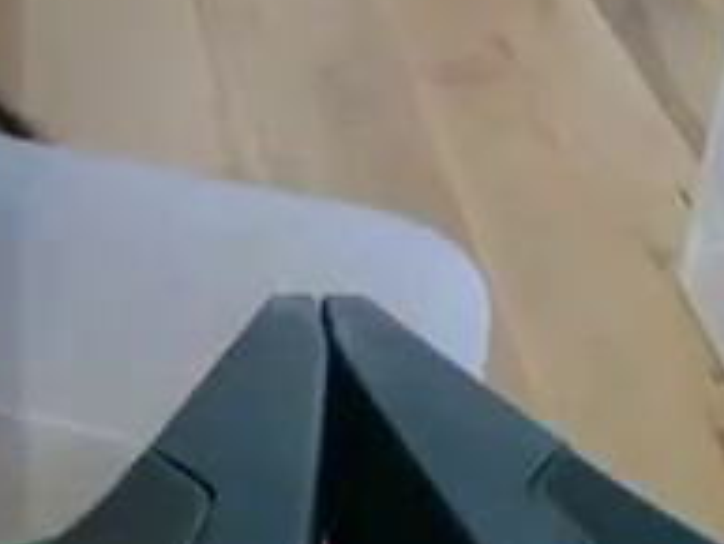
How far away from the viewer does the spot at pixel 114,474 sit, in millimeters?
Depth: 300 millimeters.
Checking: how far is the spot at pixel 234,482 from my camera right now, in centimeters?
Around 7.2 centimeters.
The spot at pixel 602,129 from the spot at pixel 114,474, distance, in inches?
Best guess: 8.5 inches.
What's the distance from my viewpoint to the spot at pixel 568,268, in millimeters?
Depth: 375 millimeters.
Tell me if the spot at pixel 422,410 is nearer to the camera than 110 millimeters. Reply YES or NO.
YES.
